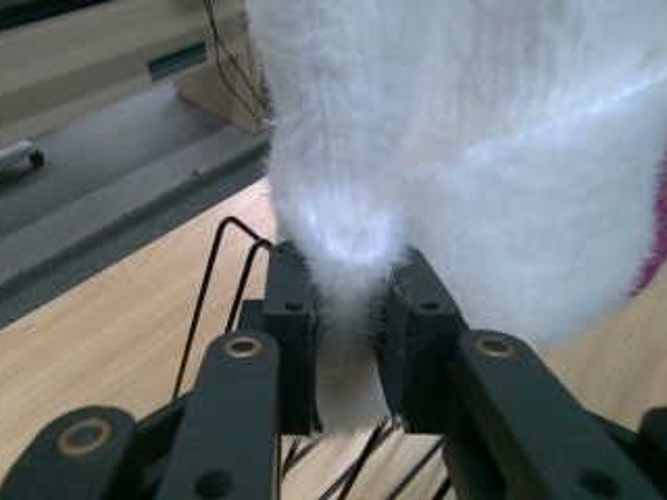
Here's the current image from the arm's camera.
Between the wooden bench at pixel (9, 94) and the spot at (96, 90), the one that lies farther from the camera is the spot at (96, 90).
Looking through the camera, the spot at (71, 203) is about 146.1 cm away.
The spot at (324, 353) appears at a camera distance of 9.9 cm.
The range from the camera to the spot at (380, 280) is 9.4 cm.
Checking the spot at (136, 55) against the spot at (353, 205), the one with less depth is the spot at (353, 205).
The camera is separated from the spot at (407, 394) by 8.1 cm.
